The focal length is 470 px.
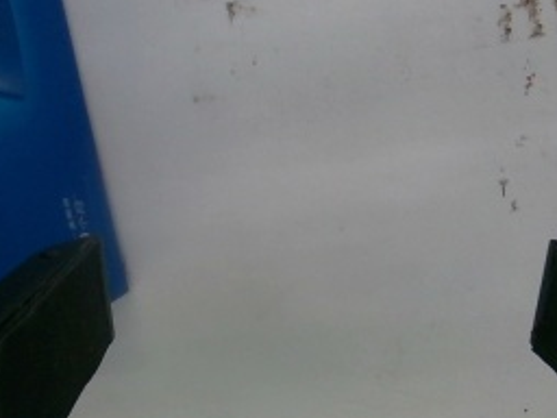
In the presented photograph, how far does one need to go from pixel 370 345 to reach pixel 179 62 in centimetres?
16.2

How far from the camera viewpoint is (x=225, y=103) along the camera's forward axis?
0.722 ft

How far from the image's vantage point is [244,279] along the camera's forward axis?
0.23 m

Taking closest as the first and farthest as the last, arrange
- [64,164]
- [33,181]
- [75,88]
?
[33,181] → [64,164] → [75,88]

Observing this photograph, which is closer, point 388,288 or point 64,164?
point 64,164

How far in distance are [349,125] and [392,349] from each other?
109 mm

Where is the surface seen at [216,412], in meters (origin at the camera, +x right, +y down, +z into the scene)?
(-0.033, 0.107, 0.243)

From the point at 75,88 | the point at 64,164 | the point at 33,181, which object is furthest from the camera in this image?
the point at 75,88

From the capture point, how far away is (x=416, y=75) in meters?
0.21

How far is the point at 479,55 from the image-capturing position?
0.20 meters

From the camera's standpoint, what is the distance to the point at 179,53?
0.22m

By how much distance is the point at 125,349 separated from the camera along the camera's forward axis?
24.4cm

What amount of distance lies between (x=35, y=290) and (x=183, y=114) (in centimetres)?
16.0

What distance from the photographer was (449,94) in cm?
20.8

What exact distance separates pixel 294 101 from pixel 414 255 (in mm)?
90

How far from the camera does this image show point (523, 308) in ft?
0.71

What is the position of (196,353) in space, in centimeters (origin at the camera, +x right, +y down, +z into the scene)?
(-4.2, 7.4, 24.0)

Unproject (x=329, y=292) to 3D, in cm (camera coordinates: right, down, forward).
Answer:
(2.4, 4.0, 22.7)

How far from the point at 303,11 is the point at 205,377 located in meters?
0.18

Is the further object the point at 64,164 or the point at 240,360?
the point at 240,360

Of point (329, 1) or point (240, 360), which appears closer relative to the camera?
point (329, 1)

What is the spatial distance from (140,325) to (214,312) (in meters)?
0.04

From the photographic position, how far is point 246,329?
0.23 meters
